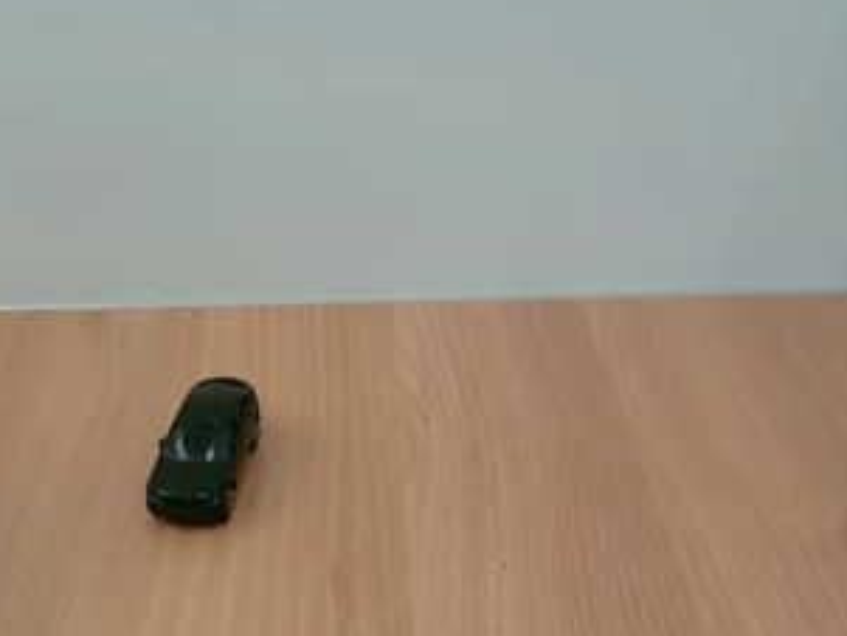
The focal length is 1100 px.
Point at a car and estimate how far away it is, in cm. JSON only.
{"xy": [218, 431], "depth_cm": 36.7}
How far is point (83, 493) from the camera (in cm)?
37.4
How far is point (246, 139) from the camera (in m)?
0.445
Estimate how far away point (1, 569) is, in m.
0.343
